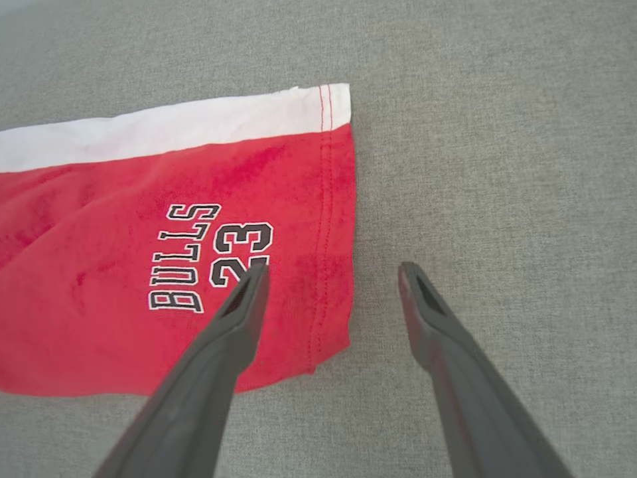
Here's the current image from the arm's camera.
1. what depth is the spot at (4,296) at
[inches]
About 6.7 inches
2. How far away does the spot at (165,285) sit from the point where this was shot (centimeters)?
About 16.0 centimeters
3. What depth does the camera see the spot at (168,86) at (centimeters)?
About 21.7 centimeters
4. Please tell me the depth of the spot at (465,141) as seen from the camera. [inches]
About 6.4 inches
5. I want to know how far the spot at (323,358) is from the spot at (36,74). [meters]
About 0.309 meters
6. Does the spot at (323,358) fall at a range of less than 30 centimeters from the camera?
Yes
